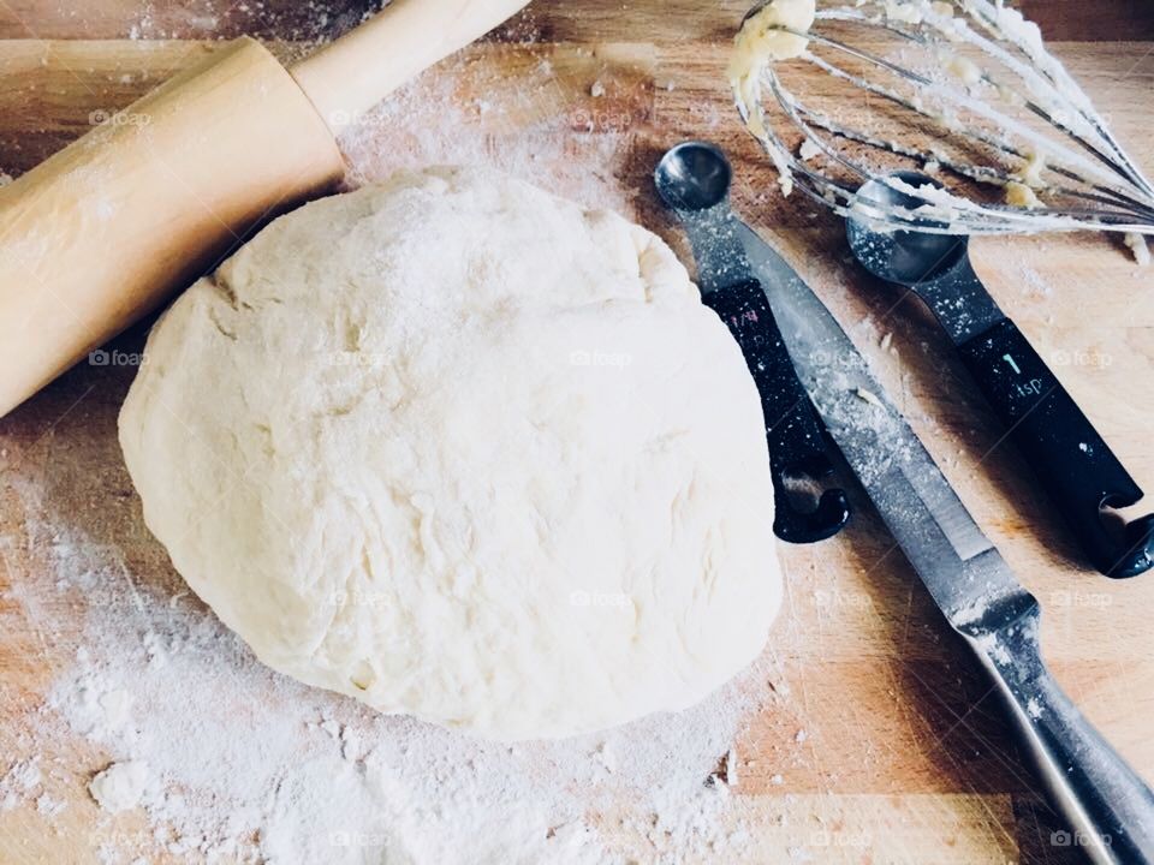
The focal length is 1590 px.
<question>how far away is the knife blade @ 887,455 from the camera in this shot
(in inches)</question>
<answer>17.0 in</answer>
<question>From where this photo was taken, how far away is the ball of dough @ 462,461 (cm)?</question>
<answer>38.3 cm</answer>
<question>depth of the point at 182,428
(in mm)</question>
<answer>398 mm</answer>
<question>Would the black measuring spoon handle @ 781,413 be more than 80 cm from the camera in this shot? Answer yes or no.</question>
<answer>no</answer>
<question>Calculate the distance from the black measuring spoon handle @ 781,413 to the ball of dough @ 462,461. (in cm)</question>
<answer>9.6 cm</answer>
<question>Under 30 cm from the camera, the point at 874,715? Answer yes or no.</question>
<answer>no</answer>
